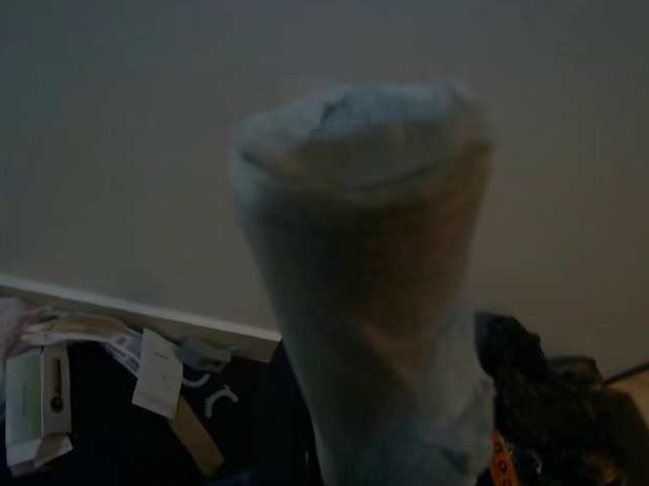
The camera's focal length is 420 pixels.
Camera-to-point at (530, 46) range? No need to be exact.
24 cm

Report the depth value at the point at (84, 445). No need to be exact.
43 cm

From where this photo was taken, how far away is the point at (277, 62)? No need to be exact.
25 cm

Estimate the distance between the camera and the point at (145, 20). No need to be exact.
23 cm

